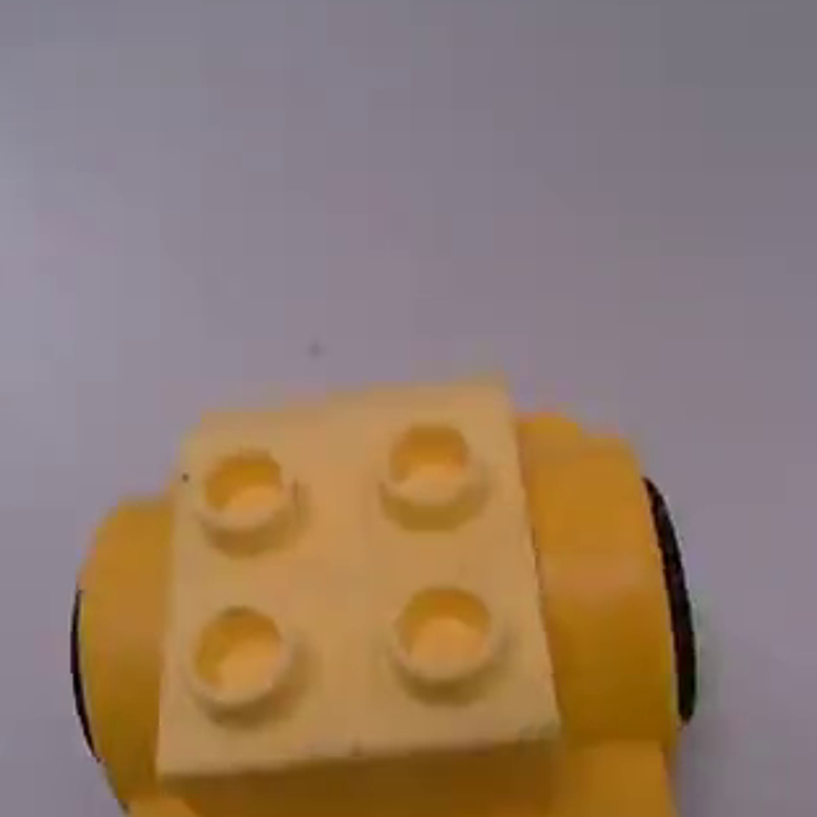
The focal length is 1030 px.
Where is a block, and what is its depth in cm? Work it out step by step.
Location: (353, 619)
Endpoints: (171, 593), (536, 561)
Span in the image = sqrt((536 - 171)^2 + (593 - 561)^2) = 366 px
True span ≈ 3.1 cm
Distance from the camera = focal length * true span / span in the image = 1030 * 3.1 / 366 = 8.7 cm
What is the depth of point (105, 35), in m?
0.22
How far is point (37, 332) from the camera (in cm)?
16.8
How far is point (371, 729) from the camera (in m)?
0.08
